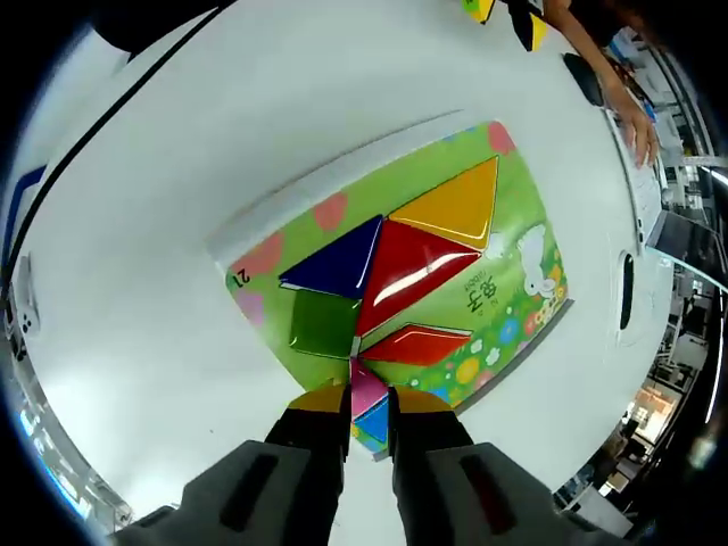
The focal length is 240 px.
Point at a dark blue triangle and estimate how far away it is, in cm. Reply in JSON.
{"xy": [339, 258], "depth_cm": 11.9}
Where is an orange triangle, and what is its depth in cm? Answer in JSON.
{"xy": [457, 208], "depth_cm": 12.8}
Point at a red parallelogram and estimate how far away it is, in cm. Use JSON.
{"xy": [418, 344], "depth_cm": 13.3}
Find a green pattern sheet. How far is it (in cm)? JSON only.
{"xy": [501, 298], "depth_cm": 14.3}
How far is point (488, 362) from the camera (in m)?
0.15
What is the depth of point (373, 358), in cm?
12.9
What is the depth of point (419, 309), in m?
0.13
